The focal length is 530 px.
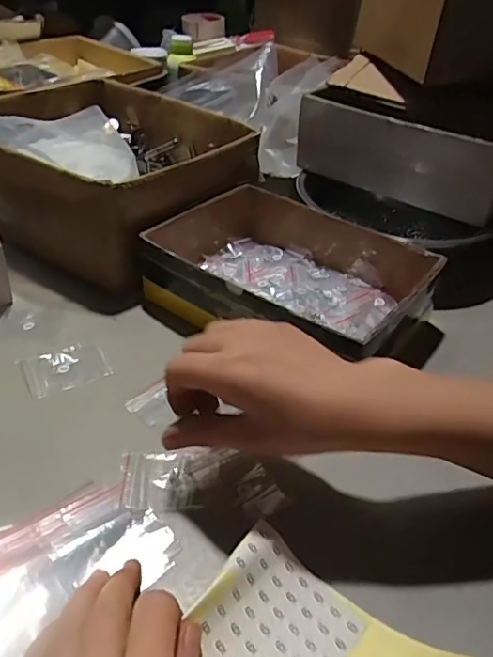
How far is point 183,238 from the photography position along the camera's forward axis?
0.556 meters

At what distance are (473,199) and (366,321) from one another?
20.1 cm

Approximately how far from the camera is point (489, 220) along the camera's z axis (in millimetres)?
582

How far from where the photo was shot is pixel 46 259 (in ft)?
1.950

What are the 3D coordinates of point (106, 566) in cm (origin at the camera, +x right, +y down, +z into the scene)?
(-8.3, 14.0, 31.6)

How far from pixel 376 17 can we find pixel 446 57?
6.12 inches

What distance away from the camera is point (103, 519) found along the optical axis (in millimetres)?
344

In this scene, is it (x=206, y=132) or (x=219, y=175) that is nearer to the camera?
(x=219, y=175)

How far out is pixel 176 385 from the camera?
339 millimetres

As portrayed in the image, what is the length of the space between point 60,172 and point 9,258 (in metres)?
0.154

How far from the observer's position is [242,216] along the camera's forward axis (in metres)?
0.615

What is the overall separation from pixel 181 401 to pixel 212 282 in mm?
143

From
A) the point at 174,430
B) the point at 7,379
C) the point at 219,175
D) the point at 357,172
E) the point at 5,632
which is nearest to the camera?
the point at 5,632

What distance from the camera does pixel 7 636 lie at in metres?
0.284

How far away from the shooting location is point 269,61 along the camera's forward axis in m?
0.747

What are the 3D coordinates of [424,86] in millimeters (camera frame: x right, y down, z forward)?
(200, -272, 581)

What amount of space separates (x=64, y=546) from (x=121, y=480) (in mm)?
57

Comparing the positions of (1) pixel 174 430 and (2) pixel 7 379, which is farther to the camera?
(2) pixel 7 379

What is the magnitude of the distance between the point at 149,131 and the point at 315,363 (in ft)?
1.809

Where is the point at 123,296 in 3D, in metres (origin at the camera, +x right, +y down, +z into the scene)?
(-0.126, -0.033, 0.540)

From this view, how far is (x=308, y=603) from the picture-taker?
0.312 metres

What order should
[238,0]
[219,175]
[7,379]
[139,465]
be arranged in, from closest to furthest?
1. [139,465]
2. [7,379]
3. [219,175]
4. [238,0]
